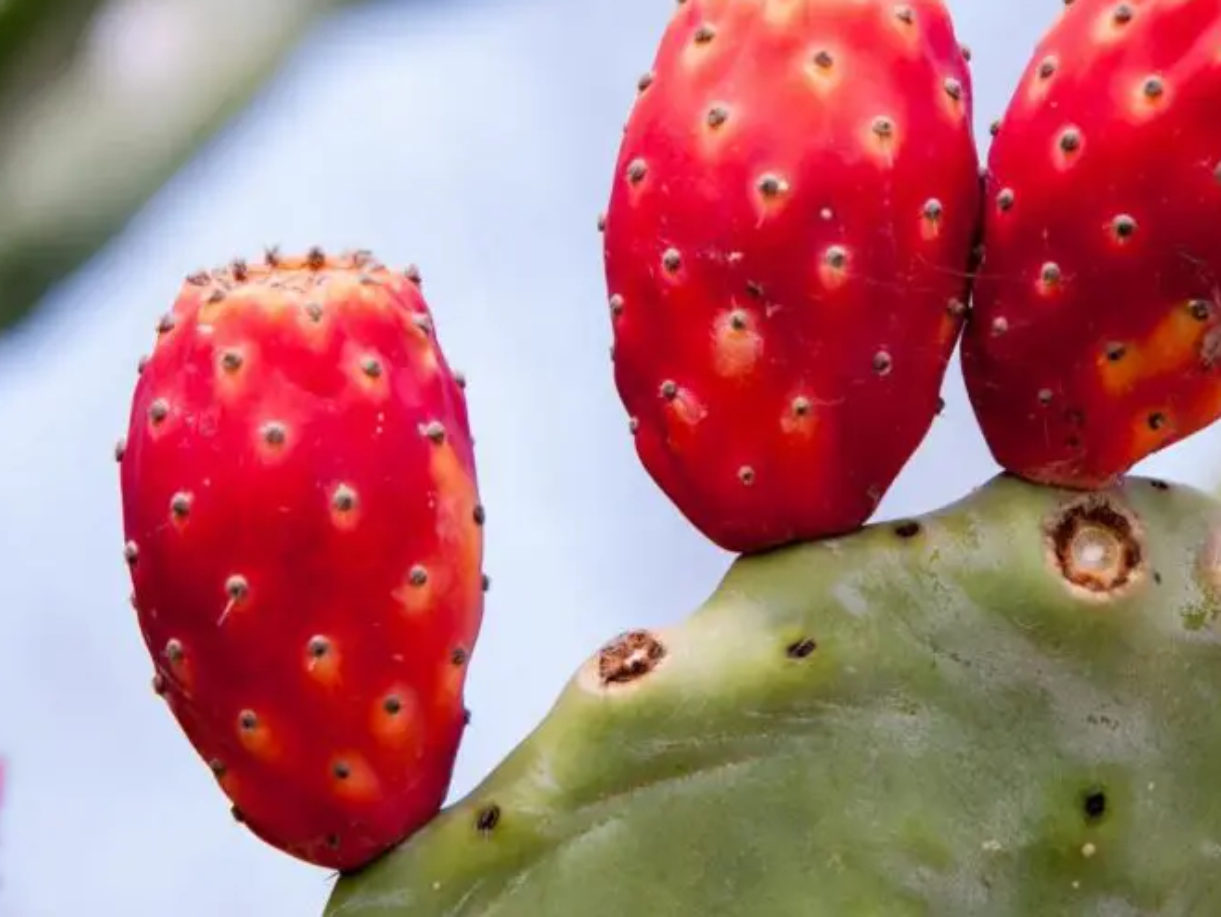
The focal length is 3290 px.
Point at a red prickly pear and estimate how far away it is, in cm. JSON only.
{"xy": [310, 546], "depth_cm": 37.1}
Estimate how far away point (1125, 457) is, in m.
0.395
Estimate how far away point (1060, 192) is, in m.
0.383
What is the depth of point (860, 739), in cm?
38.5
